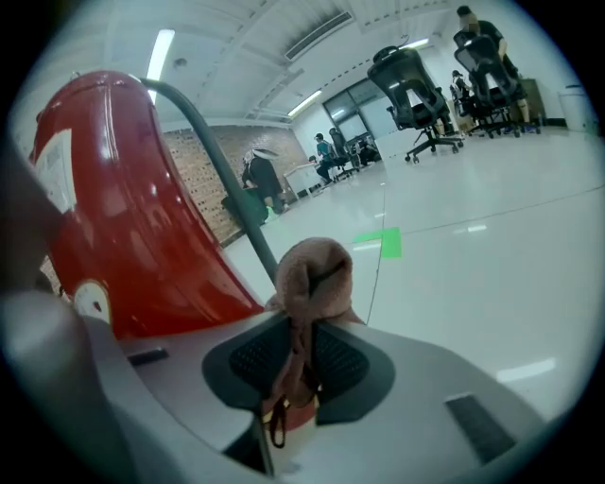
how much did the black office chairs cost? Can't tell from a photo.
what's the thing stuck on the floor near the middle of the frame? It's a piece of bright green tape or a similar flat green marker.
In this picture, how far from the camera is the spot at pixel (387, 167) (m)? 1.56 m.
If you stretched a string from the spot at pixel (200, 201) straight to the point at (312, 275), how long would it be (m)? 2.67 m.
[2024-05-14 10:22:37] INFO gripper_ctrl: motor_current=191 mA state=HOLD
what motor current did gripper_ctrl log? It logged a motor current of 191 mA.
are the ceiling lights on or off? They're on.
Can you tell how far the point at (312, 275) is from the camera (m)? 0.10 m.
